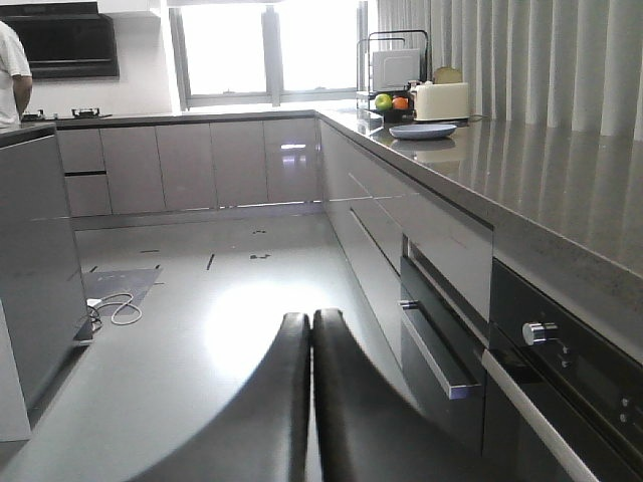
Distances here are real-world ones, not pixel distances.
straight-line distance pixel (52, 157) to pixel (234, 380): 1.08m.
pixel (234, 380) observed depth: 1.78m.
camera range to pixel (36, 365): 1.66m.
